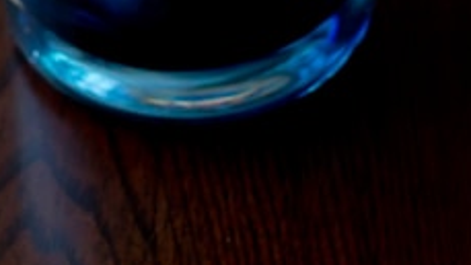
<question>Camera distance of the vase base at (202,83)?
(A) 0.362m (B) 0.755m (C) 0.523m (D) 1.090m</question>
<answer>B</answer>
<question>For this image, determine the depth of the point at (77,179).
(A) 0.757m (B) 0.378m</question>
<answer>A</answer>
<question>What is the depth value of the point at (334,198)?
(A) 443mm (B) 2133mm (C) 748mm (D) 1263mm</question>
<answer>C</answer>
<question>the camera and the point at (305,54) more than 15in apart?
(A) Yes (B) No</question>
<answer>A</answer>
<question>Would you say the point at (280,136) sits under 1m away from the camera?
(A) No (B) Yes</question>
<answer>B</answer>
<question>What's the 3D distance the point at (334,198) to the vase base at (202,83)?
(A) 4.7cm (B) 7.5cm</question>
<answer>A</answer>
